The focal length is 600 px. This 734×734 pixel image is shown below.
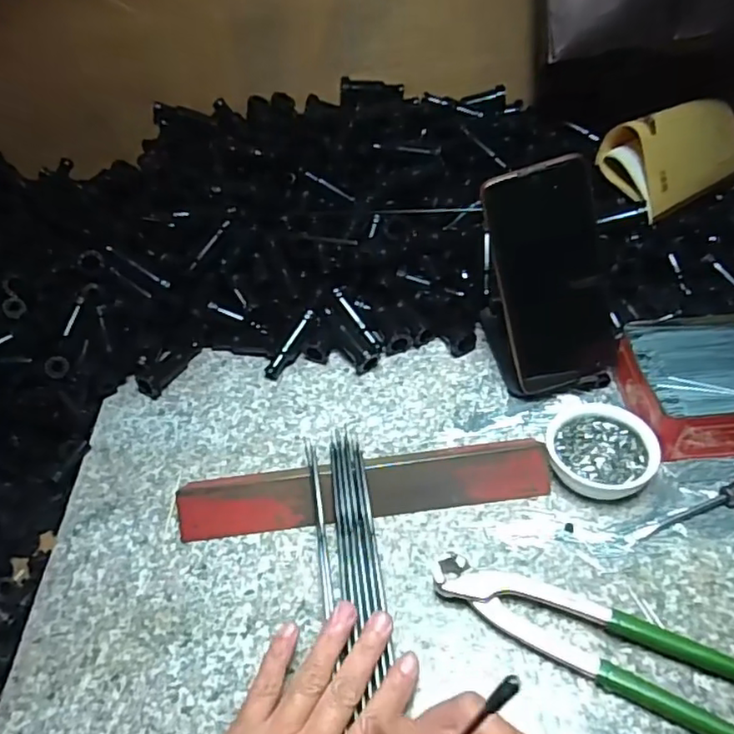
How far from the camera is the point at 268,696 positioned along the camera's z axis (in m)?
0.324

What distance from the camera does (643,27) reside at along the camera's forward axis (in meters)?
0.505

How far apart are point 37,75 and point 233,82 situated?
0.683ft

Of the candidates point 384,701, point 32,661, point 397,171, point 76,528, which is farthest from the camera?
point 397,171

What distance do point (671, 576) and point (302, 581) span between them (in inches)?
9.21

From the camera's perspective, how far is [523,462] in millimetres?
425

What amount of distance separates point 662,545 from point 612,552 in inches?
1.30

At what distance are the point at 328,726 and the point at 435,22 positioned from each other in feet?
2.011

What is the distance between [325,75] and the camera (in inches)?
24.90

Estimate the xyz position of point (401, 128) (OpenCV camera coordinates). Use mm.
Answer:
(35, -238, 597)

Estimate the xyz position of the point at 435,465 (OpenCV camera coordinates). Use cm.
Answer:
(4.9, 6.9, 42.3)

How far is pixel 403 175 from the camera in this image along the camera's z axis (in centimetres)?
57.5

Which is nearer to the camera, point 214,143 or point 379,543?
point 379,543

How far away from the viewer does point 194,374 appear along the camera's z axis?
1.776 ft

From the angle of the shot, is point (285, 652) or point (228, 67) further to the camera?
point (228, 67)

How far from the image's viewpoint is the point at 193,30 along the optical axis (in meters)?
0.605

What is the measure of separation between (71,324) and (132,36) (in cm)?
30.7

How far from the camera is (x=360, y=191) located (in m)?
0.575

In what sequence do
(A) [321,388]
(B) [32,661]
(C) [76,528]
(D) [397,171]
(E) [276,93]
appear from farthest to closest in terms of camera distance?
1. (E) [276,93]
2. (D) [397,171]
3. (A) [321,388]
4. (C) [76,528]
5. (B) [32,661]

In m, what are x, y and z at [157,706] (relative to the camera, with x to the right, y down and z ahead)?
(-0.122, 0.197, 0.347)

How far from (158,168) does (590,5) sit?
0.429 metres

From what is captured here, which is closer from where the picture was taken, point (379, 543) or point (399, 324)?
point (379, 543)

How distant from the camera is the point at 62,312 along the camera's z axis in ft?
1.748
